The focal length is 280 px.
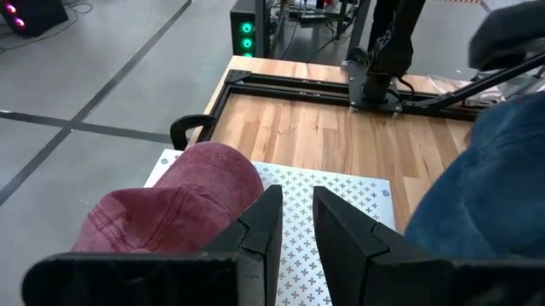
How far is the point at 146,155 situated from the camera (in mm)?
1645

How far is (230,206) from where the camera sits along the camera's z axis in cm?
28.7

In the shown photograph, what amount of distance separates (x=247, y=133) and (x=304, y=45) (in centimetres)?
211.2

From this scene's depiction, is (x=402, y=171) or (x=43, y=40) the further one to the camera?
(x=43, y=40)

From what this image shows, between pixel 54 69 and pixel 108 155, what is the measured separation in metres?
1.200

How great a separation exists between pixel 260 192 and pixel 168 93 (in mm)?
1942

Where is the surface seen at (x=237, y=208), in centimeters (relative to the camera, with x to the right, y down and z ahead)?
(-3.9, 5.7, 29.4)

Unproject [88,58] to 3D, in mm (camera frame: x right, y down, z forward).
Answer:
(-1580, -831, 2326)

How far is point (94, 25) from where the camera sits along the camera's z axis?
106.65 inches

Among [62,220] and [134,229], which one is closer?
[134,229]

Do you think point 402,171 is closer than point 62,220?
Yes

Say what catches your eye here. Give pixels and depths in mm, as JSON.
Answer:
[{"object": "maroon hat", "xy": [184, 212], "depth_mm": 266}]

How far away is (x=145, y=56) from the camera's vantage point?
93.25 inches

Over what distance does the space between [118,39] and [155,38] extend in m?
0.332

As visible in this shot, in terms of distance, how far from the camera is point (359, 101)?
677 mm

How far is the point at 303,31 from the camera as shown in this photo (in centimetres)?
263.6

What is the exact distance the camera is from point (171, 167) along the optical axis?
34.2 cm

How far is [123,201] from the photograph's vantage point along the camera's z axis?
0.829ft
